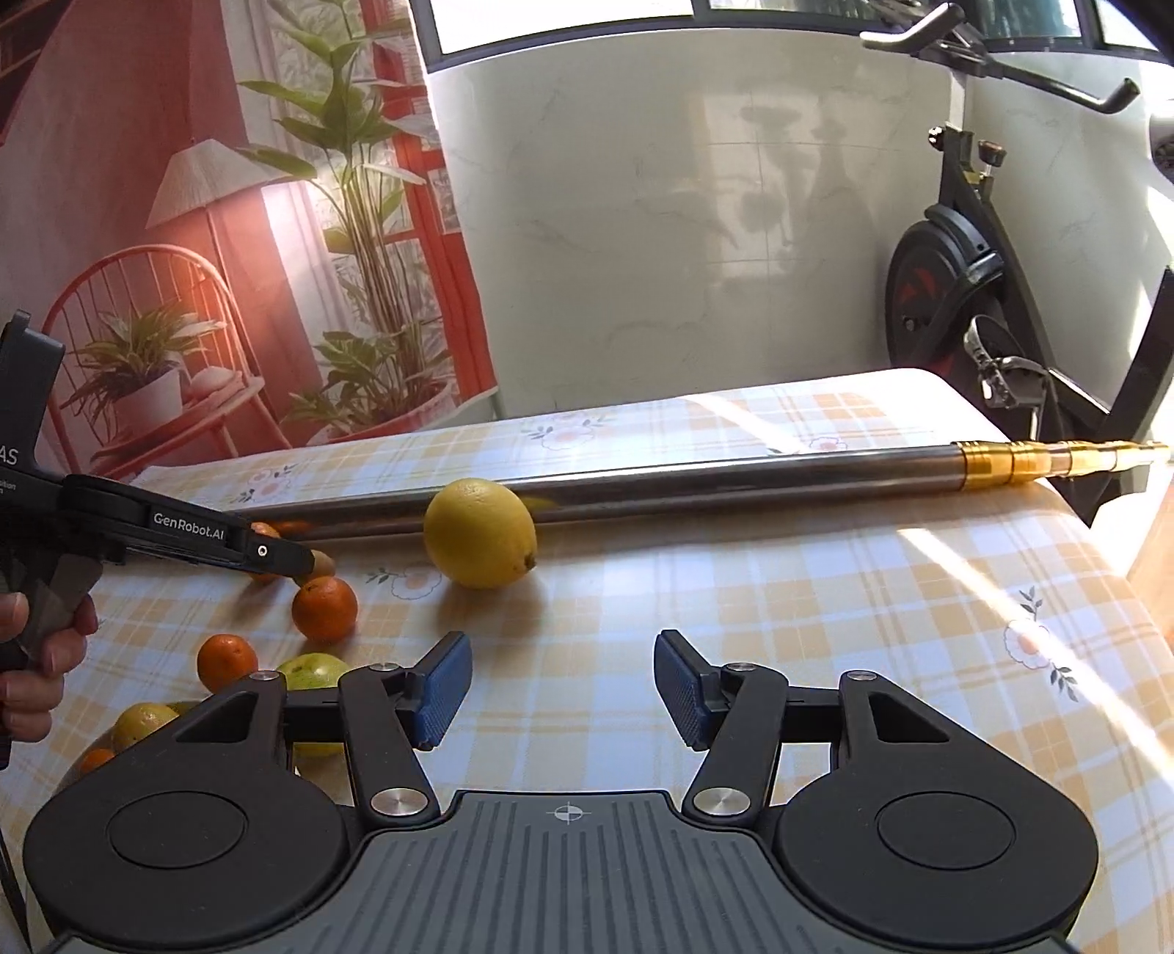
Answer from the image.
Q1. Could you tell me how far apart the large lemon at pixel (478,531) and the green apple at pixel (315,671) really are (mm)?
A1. roughly 102 millimetres

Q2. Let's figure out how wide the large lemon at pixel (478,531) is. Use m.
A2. roughly 0.059 metres

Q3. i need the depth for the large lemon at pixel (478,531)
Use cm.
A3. roughly 26.3 centimetres

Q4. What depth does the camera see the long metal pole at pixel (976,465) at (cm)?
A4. roughly 25.8 centimetres

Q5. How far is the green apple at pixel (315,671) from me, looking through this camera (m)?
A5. roughly 0.212 metres

